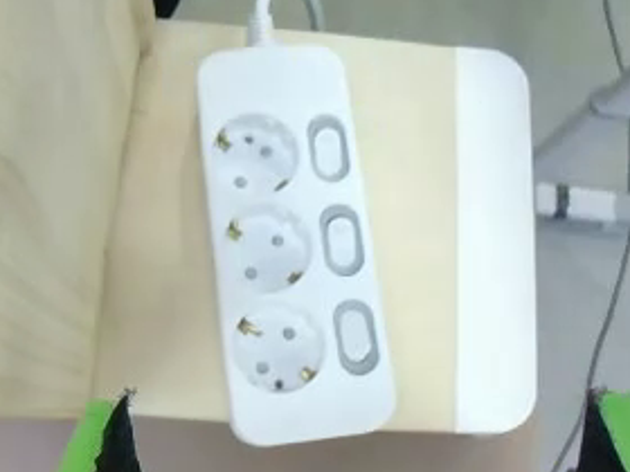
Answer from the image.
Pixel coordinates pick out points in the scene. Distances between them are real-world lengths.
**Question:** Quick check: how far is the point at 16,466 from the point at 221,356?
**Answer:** 132 mm

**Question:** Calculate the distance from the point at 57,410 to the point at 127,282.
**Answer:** 90 mm

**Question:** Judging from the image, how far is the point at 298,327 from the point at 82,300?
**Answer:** 90 mm

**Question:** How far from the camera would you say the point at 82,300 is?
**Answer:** 329 mm

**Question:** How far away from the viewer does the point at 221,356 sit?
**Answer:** 369 mm

